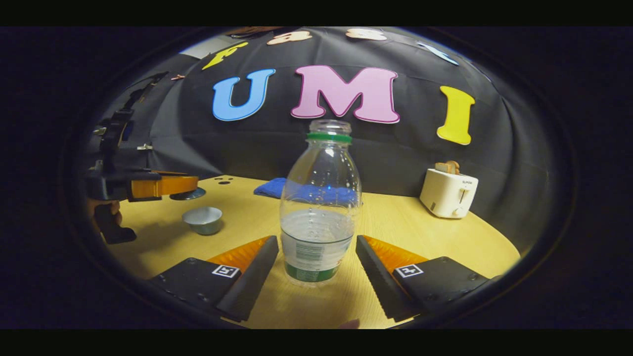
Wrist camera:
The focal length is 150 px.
**Which is further off, point (431, 144) or point (384, 289)?**
point (431, 144)

**distance camera point (304, 294)
In meters, please.**
0.129 metres

**Depth of point (357, 100) from the viewer? In meters, please.**
0.410 metres

**Point (193, 170) or point (415, 132): which one is farther away from the camera?**
point (193, 170)

**From the camera, how far is point (277, 188)? In meters, please.**
0.484 metres

